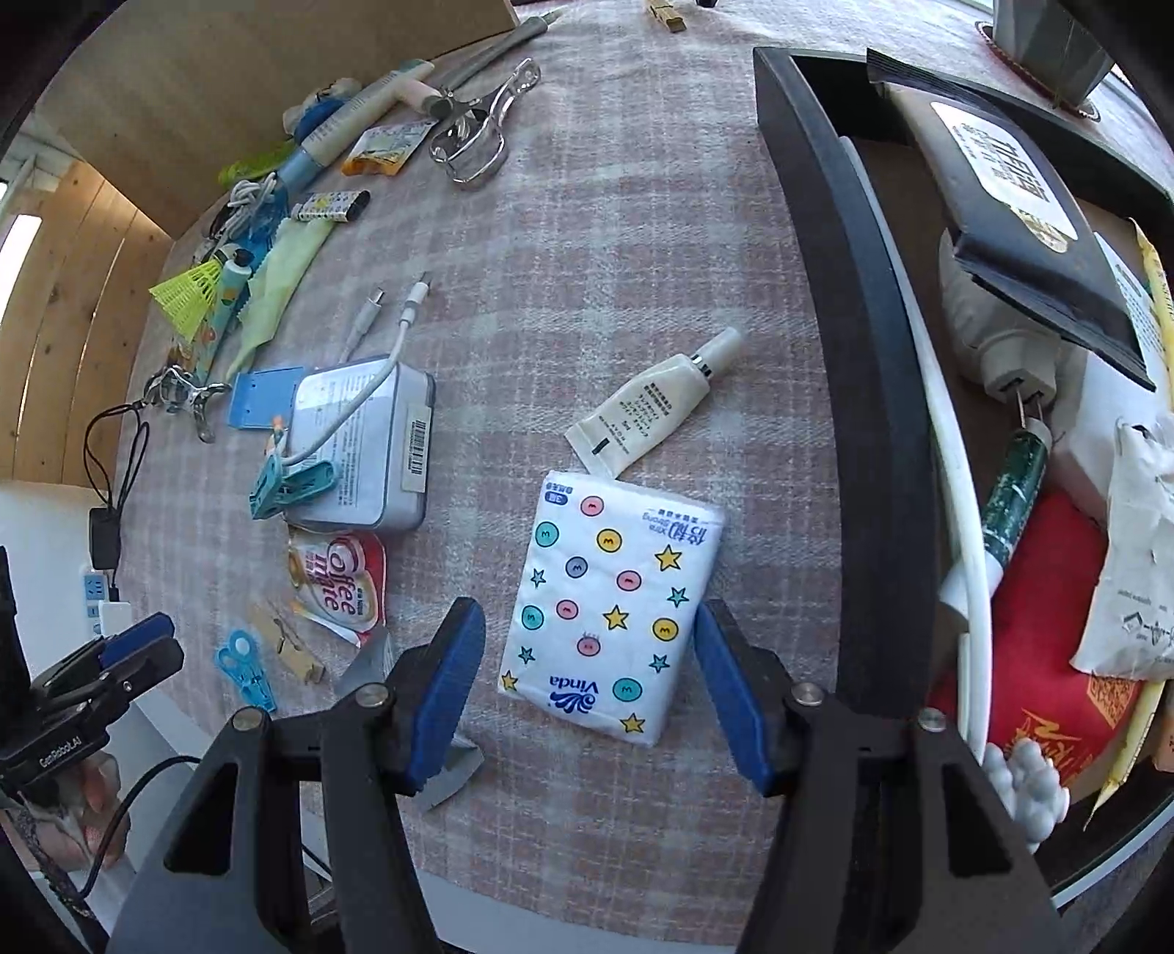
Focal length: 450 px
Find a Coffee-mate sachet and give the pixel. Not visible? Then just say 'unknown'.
x=337, y=579
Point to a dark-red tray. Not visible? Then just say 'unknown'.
unknown
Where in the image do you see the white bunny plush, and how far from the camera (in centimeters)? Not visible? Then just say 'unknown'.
unknown
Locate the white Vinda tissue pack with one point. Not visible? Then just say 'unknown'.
x=612, y=605
